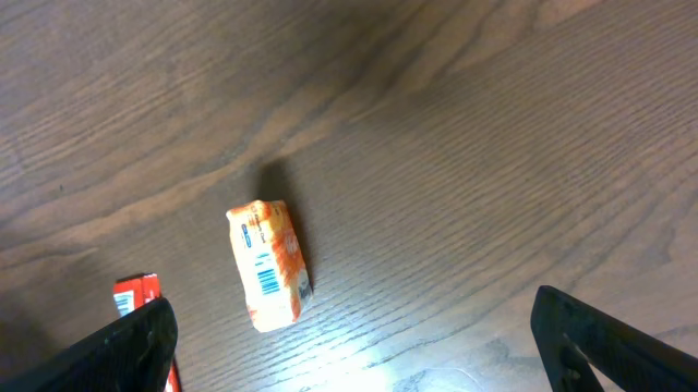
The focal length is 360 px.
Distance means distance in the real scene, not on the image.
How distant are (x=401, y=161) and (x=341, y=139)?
0.150 ft

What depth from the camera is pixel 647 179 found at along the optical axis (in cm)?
23.8

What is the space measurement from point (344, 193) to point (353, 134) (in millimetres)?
43

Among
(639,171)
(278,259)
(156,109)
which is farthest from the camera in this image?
(156,109)

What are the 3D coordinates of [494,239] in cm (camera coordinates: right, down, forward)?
(10.4, 3.1, 24.6)

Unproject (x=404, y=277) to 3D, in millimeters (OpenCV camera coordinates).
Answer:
(41, 59, 251)

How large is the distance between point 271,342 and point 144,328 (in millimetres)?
192

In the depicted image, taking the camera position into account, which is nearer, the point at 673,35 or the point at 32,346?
the point at 673,35

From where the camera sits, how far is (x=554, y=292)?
8.7 centimetres

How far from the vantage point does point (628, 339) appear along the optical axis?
65 millimetres

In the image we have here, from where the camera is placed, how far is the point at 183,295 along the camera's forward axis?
0.865 ft

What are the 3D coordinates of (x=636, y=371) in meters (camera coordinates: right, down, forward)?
(0.052, 0.032, 0.062)

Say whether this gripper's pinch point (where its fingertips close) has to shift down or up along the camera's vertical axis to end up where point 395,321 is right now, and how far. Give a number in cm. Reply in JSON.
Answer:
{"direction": "down", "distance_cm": 5.5}

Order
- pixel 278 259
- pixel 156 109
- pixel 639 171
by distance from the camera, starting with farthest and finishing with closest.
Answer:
1. pixel 156 109
2. pixel 639 171
3. pixel 278 259

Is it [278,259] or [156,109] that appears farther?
[156,109]

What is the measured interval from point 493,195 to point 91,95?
0.313 m

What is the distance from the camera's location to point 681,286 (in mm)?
235

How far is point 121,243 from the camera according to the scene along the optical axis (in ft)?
0.882

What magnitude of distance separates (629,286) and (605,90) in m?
0.135

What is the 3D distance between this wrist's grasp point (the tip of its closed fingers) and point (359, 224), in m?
0.160

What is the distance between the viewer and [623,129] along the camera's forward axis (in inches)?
9.46

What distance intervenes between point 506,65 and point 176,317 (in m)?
0.303

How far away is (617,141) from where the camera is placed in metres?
0.240

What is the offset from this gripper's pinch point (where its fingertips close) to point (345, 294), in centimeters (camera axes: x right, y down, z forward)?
(0.0, 3.7, 15.9)

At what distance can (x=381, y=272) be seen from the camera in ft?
0.827

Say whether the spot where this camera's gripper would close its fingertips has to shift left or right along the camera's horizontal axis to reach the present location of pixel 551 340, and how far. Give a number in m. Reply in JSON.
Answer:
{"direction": "right", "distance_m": 0.051}
